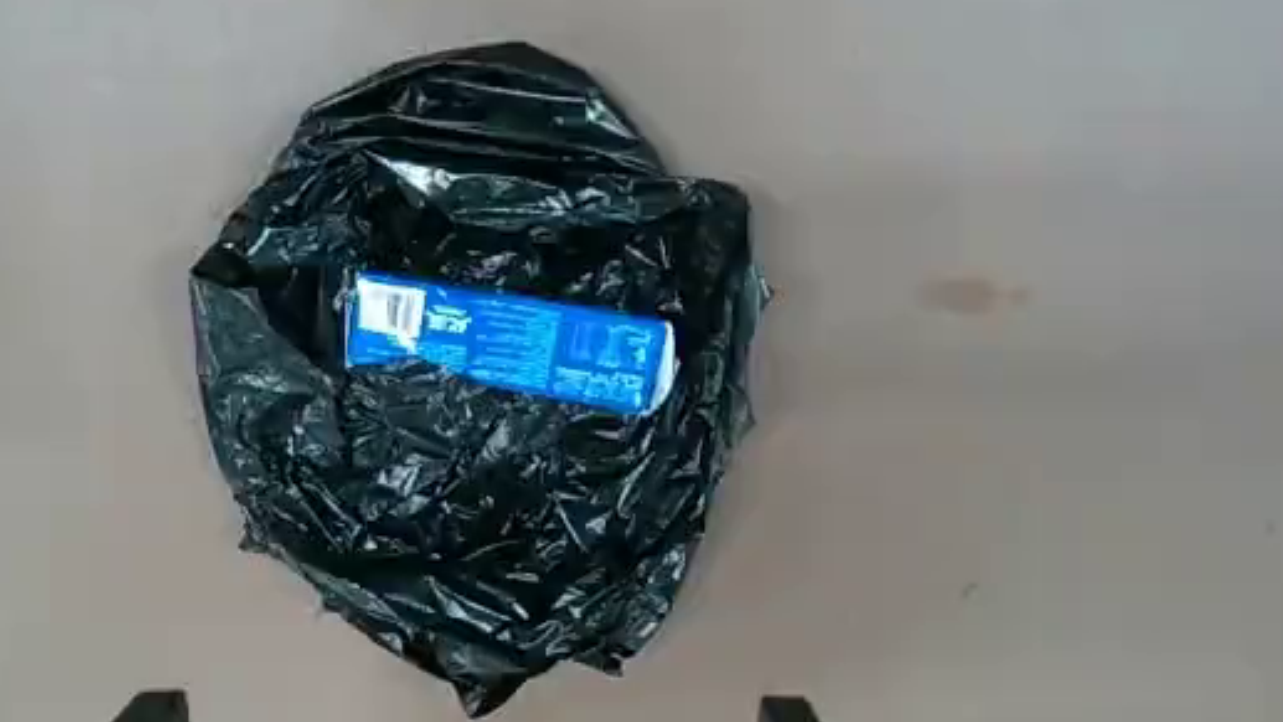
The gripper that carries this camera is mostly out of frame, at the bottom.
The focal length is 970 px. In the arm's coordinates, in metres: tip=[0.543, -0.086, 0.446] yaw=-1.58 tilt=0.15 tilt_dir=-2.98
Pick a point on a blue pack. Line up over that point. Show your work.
Blue pack: at (507, 341)
Going straight down, the gripper lands at: (507, 300)
Offset right in the picture ≈ -0.001 m
Offset up in the picture ≈ -0.022 m
Picture right, in the arm's axes = (cos(yaw), sin(yaw)) = (cos(-1.58), sin(-1.58)) = (-0.009, -1.000)
Picture up, in the arm's axes = (-sin(yaw), cos(yaw)) = (1.000, -0.009)
Move = offset right × picture right + offset up × picture up = -0.001 × (-0.009, -1.000) + (-0.022) × (1.000, -0.009) = (-0.022, 0.001) m
Target = tip + move = (0.543, -0.086) + (-0.022, 0.001) = (0.521, -0.085) m
Length of the move = √((-0.022)² + 0.001²) = 0.022 m
Lined up before moving (within 0.02 m)? 0.022 ≥ 0.02, so no
